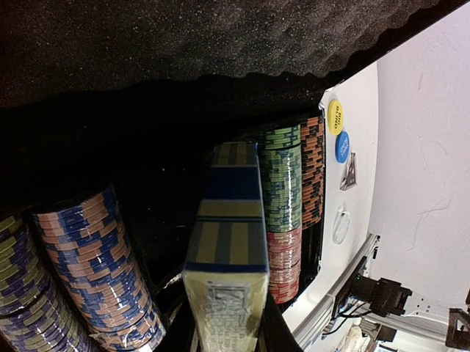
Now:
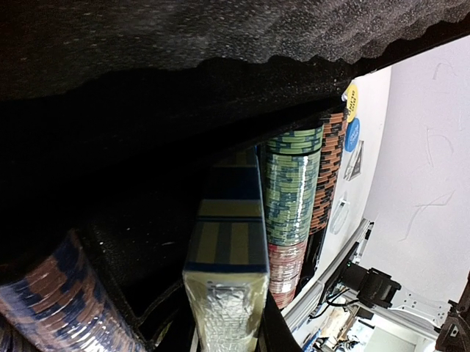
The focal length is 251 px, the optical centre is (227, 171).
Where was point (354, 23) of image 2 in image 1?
[305, 41]
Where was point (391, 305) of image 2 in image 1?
[404, 311]
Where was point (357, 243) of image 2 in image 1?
[365, 257]
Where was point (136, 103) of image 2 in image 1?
[160, 100]
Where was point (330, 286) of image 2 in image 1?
[341, 299]
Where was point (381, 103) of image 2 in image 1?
[371, 117]
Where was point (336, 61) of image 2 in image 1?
[306, 75]
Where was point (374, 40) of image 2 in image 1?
[337, 55]
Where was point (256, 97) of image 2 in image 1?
[239, 101]
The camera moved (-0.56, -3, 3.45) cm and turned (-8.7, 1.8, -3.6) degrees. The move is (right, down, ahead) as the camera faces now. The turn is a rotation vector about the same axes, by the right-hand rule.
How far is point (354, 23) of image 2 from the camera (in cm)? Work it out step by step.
Same point in image 1: (305, 41)
Lens distortion: too large to triangulate
Depth by eye ≈ 8.3 cm
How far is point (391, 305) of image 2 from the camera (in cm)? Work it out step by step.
Same point in image 1: (404, 311)
Lens distortion: too large to triangulate
Depth by eye ≈ 42.9 cm
